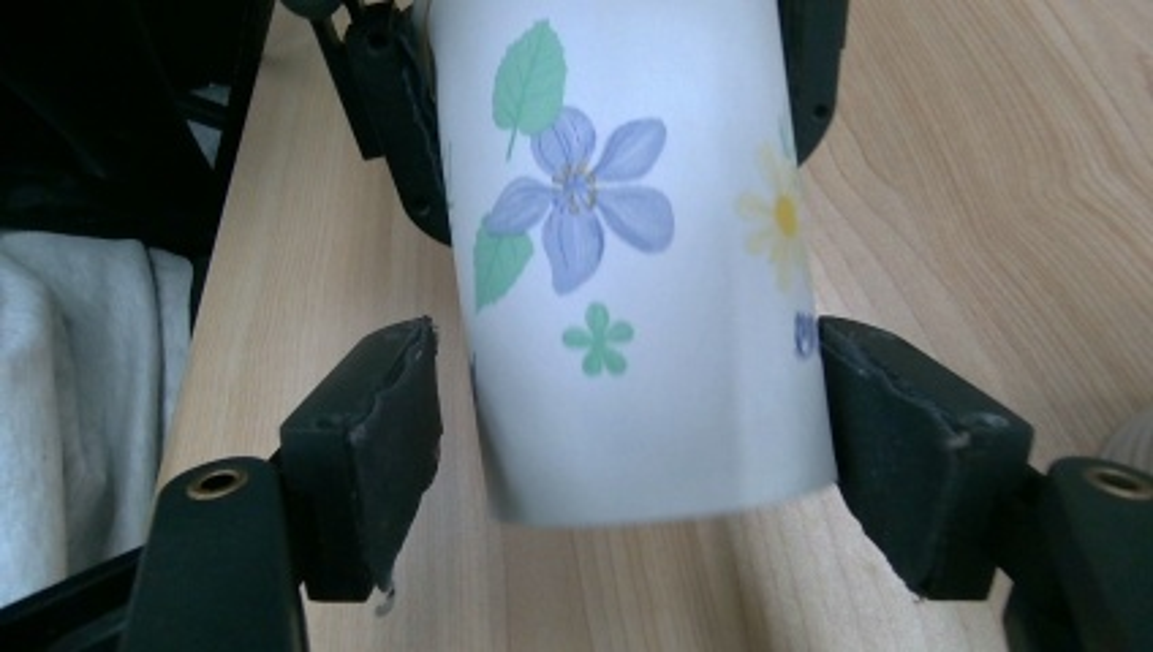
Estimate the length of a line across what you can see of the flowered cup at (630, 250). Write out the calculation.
Physical size ≈ 4.4 cm
Edge pixels: (457, 272), (799, 229)
Apparent size = √((799 - 457)² + (272 - 229)²) = 345 px
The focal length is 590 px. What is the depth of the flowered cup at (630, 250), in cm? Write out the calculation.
Depth = focal length × physical size / apparent size = 590 × 4.4 / 345 = 7.5 cm
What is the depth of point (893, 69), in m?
0.221
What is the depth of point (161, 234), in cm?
32.0
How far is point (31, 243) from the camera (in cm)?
25.6
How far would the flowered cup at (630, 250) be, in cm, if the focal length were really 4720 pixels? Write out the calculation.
Depth = focal length × physical size / apparent size = 4720 × 4.4 / 345 = 60.2 cm
